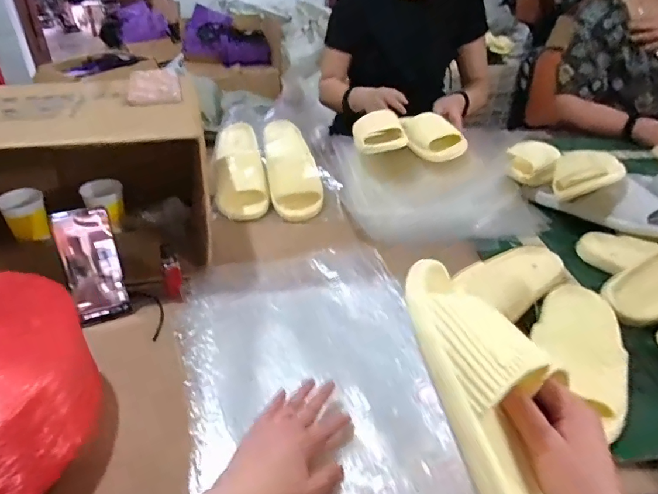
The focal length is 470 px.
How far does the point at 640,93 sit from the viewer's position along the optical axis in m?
1.486

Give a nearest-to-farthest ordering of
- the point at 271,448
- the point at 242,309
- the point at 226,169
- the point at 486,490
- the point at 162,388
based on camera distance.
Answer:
the point at 486,490 < the point at 271,448 < the point at 162,388 < the point at 242,309 < the point at 226,169

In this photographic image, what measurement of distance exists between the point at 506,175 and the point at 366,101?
1.444 feet

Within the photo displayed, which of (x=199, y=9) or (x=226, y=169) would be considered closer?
(x=226, y=169)

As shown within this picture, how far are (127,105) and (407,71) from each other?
89.1 centimetres

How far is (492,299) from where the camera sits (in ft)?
2.314

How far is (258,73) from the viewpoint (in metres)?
2.351

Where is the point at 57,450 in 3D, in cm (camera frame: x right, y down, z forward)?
(-29.9, 22.4, 48.9)

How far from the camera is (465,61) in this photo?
140.2cm

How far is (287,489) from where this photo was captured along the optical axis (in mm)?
420

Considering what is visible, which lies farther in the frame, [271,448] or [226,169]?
[226,169]

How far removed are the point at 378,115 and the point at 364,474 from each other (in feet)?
2.658

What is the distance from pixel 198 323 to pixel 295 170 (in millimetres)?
415

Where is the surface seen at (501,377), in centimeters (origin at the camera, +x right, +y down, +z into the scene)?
(12.5, 9.6, 35.3)

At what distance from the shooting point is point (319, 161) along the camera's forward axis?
1.034m

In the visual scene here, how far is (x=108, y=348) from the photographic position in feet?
1.997

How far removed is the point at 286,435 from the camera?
464 mm

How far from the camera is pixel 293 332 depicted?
2.127 ft

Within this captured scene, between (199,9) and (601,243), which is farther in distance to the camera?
(199,9)

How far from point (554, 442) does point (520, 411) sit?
1.24 inches

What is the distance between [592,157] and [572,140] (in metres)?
0.705

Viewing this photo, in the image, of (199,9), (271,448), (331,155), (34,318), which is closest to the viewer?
(271,448)

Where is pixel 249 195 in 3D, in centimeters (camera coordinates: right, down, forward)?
(-15.9, -10.2, 91.7)
